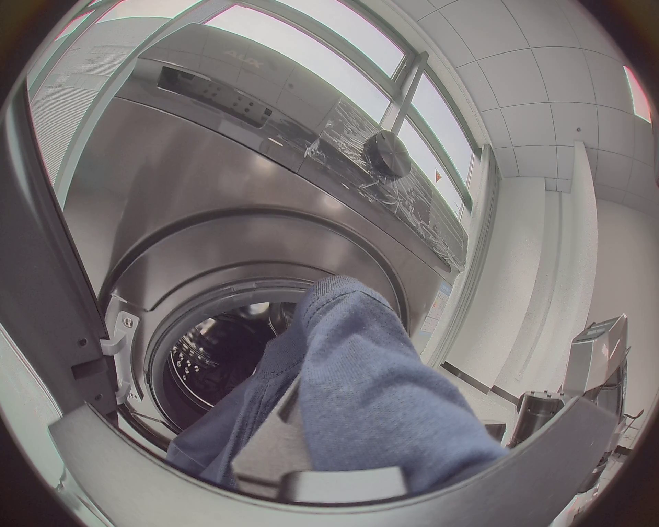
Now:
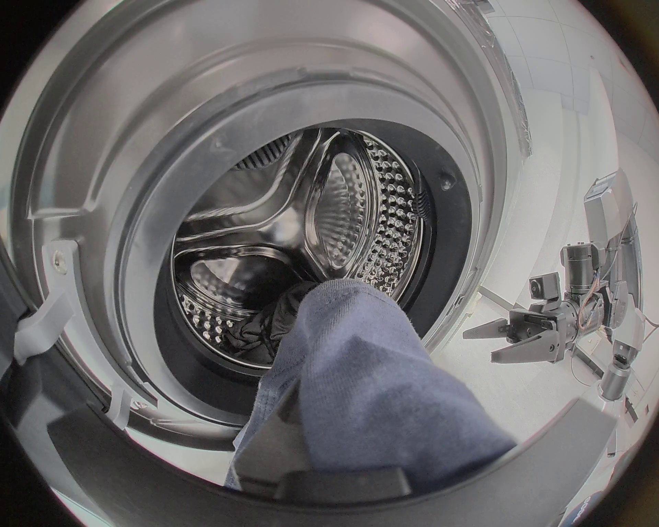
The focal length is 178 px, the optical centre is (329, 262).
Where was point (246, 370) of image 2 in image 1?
[200, 402]
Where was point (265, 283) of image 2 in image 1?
[231, 345]
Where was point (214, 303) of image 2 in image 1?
[188, 348]
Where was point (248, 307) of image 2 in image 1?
[214, 359]
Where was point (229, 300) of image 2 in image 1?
[201, 349]
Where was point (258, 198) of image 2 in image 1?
hidden
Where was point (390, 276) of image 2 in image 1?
hidden
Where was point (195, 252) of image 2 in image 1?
hidden
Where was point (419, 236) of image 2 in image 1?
hidden
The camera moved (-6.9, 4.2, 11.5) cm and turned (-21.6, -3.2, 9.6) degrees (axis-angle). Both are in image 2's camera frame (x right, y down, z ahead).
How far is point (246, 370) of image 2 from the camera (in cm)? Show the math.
Same point in image 1: (200, 402)
Lens distortion: too large to triangulate
Estimated depth ~ 18.4 cm
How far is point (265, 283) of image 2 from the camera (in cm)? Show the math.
Same point in image 1: (231, 345)
Lens distortion: too large to triangulate
Estimated depth ~ 39.6 cm
